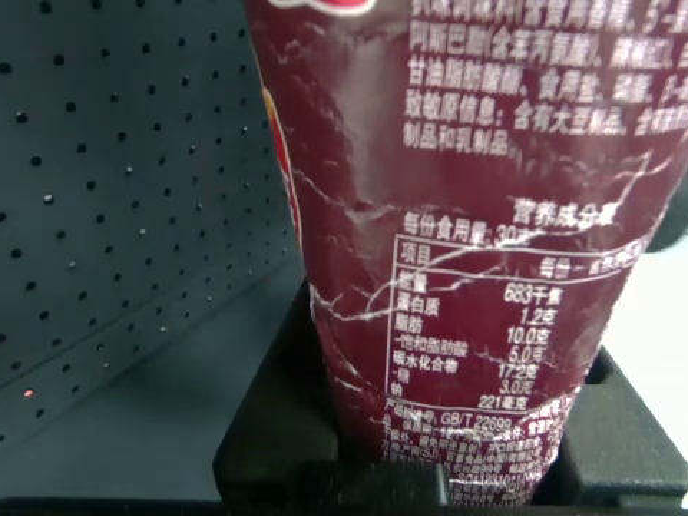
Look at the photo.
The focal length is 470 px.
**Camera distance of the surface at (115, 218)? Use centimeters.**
33.4 cm

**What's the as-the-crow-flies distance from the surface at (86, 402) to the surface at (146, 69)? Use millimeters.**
247 mm

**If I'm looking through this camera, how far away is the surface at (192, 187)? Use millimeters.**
373 mm

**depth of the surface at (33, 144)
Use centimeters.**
27.5 cm

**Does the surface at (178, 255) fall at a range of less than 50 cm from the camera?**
yes

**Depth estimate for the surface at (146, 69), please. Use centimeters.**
30.8 cm

